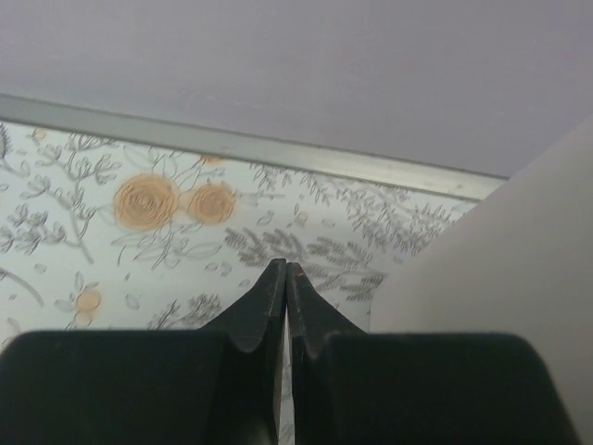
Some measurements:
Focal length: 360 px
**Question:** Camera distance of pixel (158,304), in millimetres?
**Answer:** 201 millimetres

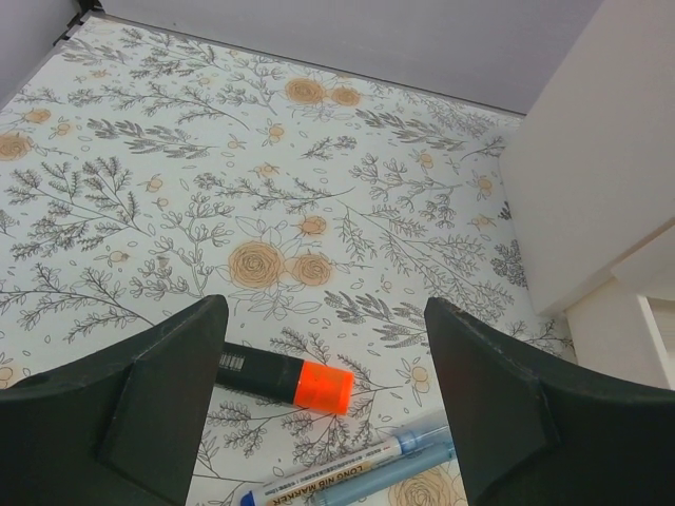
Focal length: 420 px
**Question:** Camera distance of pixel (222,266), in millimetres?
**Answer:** 295 millimetres

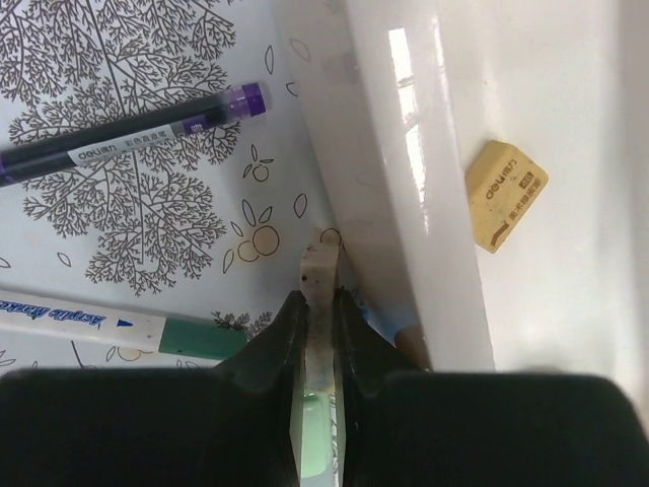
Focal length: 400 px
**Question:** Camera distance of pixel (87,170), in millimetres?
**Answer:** 124 millimetres

